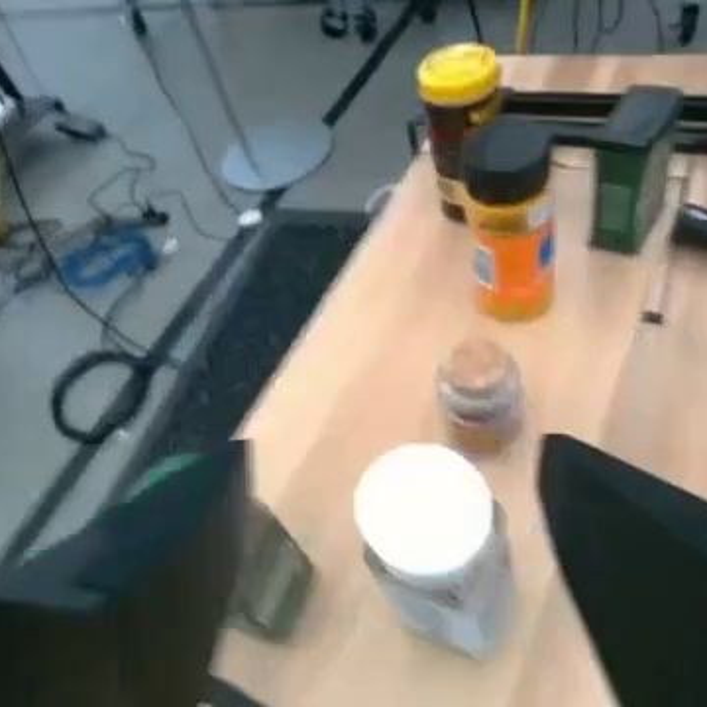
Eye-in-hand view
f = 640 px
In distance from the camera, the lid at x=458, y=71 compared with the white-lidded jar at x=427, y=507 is farther.
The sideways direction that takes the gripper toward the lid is right.
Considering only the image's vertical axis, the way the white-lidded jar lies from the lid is down.
